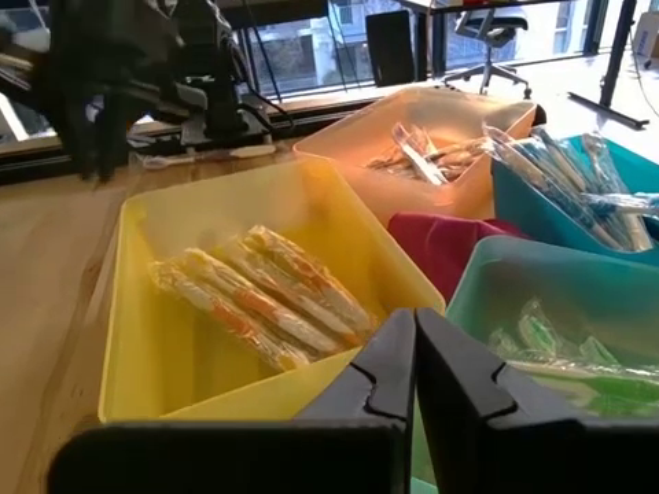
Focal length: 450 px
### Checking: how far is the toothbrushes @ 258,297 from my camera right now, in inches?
14 in

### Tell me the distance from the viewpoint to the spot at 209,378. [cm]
31 cm

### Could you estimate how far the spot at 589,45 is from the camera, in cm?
355 cm

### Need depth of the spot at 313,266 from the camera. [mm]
394 mm

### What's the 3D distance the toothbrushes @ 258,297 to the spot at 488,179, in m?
0.24 m

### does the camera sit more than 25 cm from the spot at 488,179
Yep

